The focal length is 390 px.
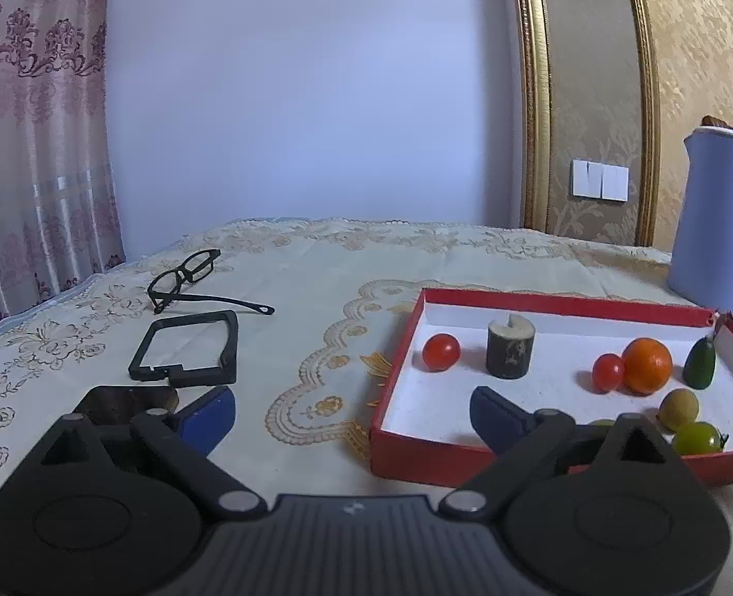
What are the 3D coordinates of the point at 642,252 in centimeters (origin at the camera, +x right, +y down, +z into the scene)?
(50.2, -8.2, 57.0)

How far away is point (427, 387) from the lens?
0.26 m

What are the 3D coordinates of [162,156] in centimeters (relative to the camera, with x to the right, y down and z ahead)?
(-60.9, -42.7, 99.2)

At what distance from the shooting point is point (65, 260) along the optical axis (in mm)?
915

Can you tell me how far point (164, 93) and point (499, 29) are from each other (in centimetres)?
96.0

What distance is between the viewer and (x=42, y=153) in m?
0.76

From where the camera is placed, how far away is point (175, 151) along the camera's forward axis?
0.99m

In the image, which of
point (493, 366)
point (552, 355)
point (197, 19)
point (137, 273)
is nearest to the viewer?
point (493, 366)

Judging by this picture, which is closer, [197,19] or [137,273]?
[137,273]

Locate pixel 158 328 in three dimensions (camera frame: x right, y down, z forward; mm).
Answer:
(-205, 30, 342)

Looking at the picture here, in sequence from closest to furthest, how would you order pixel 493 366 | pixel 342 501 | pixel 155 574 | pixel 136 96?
1. pixel 155 574
2. pixel 342 501
3. pixel 493 366
4. pixel 136 96

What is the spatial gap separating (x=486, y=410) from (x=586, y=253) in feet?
1.79

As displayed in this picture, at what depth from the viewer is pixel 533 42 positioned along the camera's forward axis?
70.6cm

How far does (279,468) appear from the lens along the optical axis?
0.627 feet

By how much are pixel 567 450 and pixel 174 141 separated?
1.19 m

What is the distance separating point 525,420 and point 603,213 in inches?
38.60

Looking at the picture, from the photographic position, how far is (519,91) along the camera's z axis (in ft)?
2.59

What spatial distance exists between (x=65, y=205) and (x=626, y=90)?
161.2 cm

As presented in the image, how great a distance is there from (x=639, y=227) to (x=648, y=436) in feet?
3.46

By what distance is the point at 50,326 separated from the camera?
0.34 meters

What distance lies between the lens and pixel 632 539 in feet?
0.14

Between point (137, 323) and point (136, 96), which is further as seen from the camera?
point (136, 96)

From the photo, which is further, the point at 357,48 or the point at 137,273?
the point at 357,48
